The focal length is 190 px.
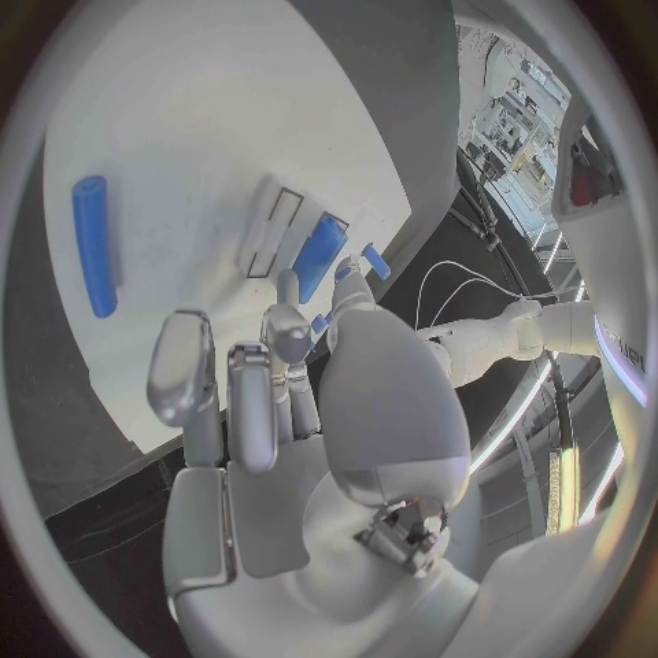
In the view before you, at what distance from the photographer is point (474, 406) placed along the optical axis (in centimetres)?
77.6

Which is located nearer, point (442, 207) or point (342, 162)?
point (342, 162)

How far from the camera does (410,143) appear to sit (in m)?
0.148

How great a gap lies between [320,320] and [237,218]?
0.205m

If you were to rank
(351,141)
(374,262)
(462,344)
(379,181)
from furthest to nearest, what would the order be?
(462,344)
(374,262)
(379,181)
(351,141)

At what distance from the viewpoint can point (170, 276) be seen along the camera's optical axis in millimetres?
84

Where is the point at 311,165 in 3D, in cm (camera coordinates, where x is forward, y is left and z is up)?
(10.3, 0.7, 8.5)

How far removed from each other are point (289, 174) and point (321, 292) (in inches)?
6.07

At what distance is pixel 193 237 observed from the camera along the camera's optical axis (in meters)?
0.081

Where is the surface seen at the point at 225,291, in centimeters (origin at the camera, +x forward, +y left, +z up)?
(12.8, 7.4, 2.3)

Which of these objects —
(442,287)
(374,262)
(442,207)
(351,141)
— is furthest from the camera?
(442,287)

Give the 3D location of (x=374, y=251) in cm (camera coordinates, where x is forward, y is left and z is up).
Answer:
(23.0, -6.8, 8.1)

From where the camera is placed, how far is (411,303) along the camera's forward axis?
683 mm

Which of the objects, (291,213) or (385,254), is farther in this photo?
(385,254)

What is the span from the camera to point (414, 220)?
1.070 feet

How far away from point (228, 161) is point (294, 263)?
0.275 ft

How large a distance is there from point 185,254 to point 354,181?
136 millimetres

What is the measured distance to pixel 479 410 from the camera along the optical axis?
2.514 feet

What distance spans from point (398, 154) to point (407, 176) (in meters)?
0.052

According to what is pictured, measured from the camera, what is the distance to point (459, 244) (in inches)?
21.88

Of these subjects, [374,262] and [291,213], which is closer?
[291,213]

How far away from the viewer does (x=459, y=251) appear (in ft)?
1.835

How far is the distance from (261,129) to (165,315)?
107 millimetres
